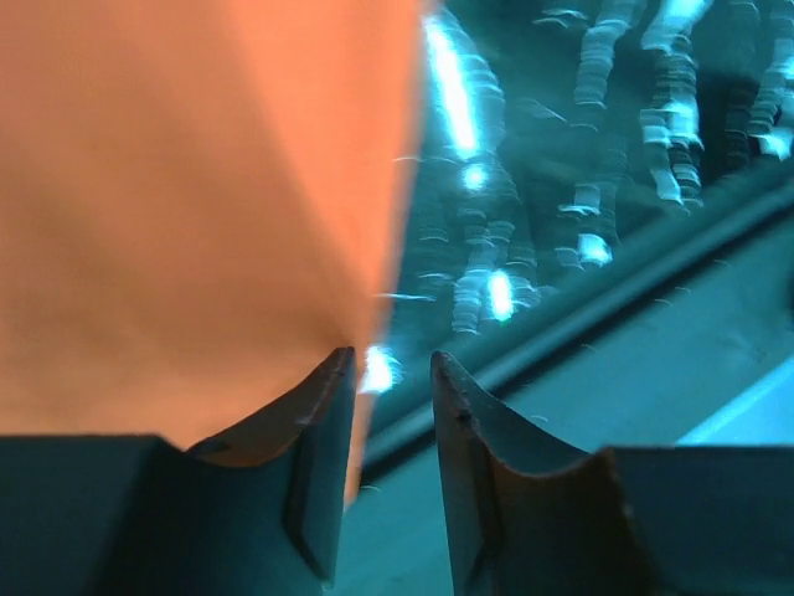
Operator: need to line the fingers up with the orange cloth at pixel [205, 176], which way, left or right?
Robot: Left
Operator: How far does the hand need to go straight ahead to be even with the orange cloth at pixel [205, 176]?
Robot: 0.018 meters
